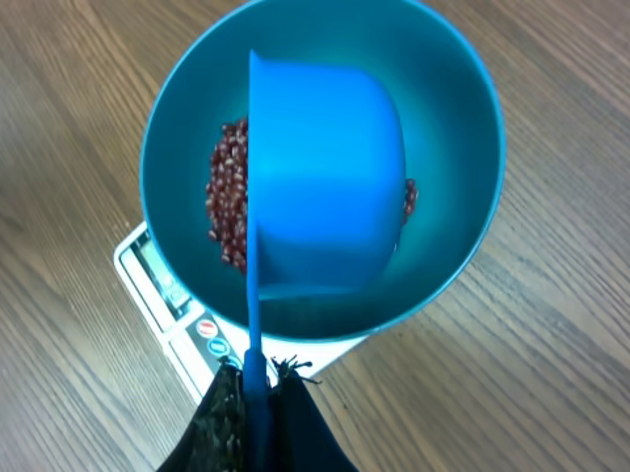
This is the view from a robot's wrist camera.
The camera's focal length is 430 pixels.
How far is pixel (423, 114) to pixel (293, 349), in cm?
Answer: 16 centimeters
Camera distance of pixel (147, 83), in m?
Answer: 0.33 meters
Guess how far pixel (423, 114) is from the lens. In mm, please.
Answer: 237 millimeters
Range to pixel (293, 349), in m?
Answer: 0.27 meters
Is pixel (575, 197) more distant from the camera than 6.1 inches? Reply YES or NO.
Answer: YES
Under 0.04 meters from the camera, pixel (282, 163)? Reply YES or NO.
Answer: NO
